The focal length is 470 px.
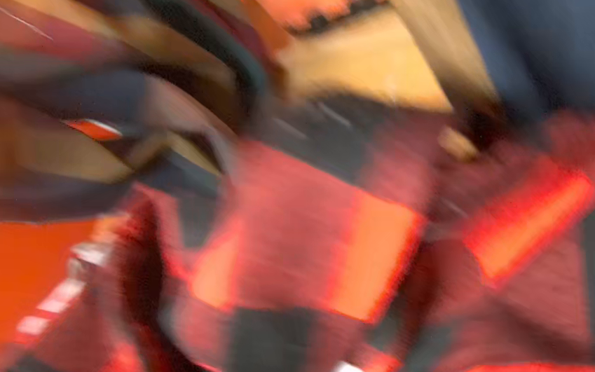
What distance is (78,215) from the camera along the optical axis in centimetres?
44.0

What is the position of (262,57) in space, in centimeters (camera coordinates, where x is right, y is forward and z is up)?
(-3.0, 53.5, 12.1)

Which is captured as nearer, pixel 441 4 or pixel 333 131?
pixel 333 131

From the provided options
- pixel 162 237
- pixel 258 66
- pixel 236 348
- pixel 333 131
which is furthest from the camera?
pixel 258 66

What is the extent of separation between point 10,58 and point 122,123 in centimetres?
8.0

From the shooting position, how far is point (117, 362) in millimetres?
253

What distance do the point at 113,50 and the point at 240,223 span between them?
346mm

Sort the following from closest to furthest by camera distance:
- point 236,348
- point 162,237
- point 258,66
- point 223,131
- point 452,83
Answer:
point 236,348 < point 452,83 < point 162,237 < point 223,131 < point 258,66

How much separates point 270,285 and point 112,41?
352mm

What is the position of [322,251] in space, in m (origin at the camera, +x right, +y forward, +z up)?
(0.007, 0.115, -0.015)

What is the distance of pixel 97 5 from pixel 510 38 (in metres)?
0.38

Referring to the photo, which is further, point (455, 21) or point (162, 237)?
point (162, 237)

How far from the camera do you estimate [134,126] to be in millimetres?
456

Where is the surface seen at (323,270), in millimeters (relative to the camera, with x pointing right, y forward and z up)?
(7, 116, -20)

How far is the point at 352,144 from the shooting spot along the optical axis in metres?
0.11

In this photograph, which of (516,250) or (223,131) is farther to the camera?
(223,131)

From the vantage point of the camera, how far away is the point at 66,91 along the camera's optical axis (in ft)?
1.41

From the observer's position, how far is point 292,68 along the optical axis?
554 mm

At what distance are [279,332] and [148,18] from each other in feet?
1.26

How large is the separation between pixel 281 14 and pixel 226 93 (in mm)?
110

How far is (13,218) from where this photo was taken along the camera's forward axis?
1.411ft

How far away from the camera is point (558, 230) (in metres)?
0.11

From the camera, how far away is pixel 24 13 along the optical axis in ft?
1.43
